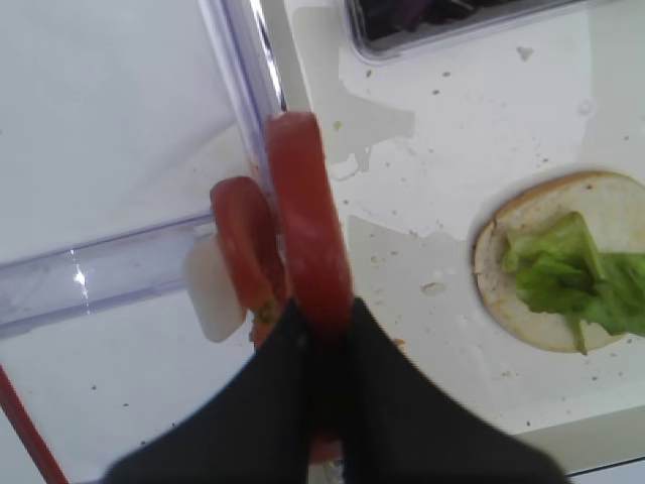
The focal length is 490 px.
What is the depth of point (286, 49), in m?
0.205
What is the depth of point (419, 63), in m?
0.207
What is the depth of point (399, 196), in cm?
22.7
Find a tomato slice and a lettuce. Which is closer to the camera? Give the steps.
Tomato slice: at (316, 257), depth ≈ 9.7 cm
Lettuce: at (565, 277), depth ≈ 22.0 cm
Depths: 9.7 < 22.0
Answer: tomato slice
